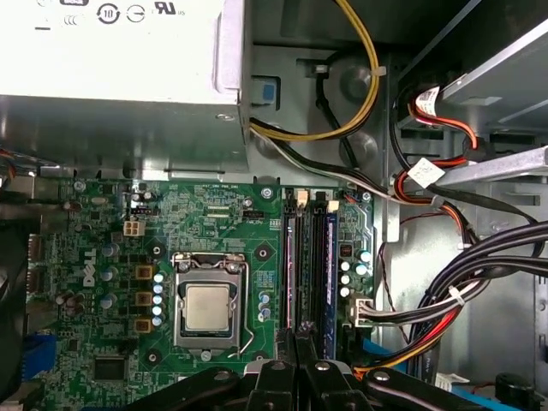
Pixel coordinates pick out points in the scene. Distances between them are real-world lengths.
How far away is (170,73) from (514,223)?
210 mm

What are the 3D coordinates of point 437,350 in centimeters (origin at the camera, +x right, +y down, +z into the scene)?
(9.6, 8.2, 19.6)

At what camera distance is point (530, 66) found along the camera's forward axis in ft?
0.495

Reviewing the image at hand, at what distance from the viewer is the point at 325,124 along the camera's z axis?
10.24 inches

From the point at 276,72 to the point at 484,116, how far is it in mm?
148

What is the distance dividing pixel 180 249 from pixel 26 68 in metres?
0.157

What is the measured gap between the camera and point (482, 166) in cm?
14.9

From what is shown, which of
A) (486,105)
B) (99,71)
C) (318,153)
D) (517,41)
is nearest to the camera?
(99,71)

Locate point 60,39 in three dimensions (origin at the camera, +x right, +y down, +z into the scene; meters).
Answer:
(-0.064, -0.052, 0.102)

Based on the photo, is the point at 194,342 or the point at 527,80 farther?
the point at 194,342

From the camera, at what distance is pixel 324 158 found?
25.9 cm

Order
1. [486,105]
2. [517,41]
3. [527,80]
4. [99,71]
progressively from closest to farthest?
[99,71], [517,41], [527,80], [486,105]

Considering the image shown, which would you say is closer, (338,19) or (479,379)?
(338,19)

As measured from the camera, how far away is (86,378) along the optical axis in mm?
234

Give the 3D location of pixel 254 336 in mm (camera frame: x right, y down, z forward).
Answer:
(-13, 90, 241)

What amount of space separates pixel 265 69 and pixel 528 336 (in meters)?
0.297

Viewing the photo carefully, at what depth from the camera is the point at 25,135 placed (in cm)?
15.3

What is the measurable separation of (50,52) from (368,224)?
0.210 meters

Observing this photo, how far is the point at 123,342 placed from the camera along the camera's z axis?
9.27 inches

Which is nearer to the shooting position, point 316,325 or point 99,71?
point 99,71

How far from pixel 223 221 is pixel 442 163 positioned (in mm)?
146

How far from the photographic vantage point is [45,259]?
236 mm

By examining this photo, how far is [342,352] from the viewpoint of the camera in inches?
8.91
